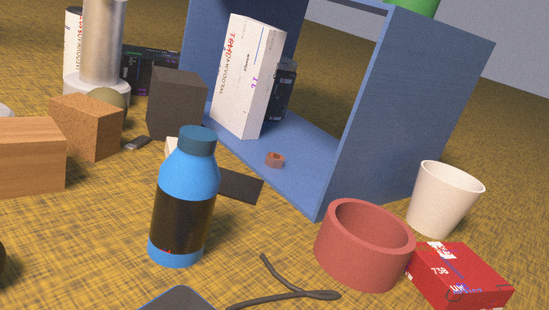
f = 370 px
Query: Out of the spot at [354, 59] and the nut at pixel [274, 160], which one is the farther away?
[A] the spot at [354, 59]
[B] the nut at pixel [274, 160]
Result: [A] the spot at [354, 59]
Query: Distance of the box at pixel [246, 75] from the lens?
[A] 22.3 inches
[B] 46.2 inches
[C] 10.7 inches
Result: [A] 22.3 inches
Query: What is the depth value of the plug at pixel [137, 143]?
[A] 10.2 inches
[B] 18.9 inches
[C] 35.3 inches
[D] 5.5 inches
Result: [B] 18.9 inches
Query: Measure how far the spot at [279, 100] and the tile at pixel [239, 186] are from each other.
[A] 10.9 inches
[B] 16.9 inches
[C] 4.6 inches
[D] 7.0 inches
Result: [A] 10.9 inches
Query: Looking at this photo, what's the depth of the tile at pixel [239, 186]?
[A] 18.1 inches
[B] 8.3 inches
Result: [A] 18.1 inches
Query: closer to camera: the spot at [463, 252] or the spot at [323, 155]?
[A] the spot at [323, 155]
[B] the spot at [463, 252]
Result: [B] the spot at [463, 252]
